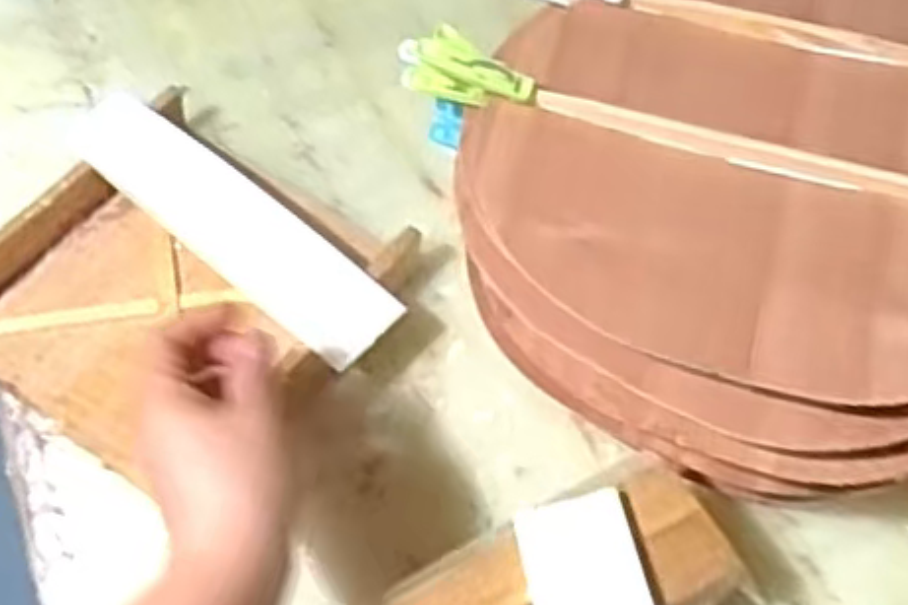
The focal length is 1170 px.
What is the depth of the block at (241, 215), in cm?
68.8
